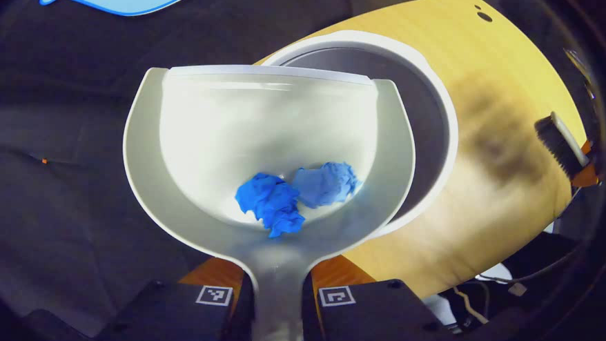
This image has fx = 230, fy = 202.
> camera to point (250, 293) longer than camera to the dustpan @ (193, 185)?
Nope
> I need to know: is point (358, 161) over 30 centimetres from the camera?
Nope
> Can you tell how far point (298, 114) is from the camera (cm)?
The camera is 13.8 centimetres from point (298, 114).
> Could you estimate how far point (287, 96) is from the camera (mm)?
134 millimetres or so.
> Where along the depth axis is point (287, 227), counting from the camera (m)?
0.121 metres, roughly.
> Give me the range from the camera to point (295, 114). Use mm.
That's 137 millimetres.
